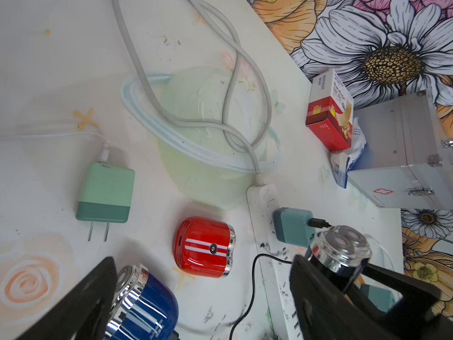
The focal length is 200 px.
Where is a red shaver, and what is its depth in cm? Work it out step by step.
Location: (204, 248)
Edges: (173, 242), (233, 251)
Apparent span = √((233 - 173)² + (251 - 242)²) = 61 px
Physical span ≈ 6.6 cm
Distance = focal length × physical span / apparent span = 200 × 6.6 / 61 = 21.6 cm
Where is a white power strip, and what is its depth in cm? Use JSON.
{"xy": [264, 198], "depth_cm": 28.6}
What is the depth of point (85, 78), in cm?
20.1
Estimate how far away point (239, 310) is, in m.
0.265
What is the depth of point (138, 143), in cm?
22.2
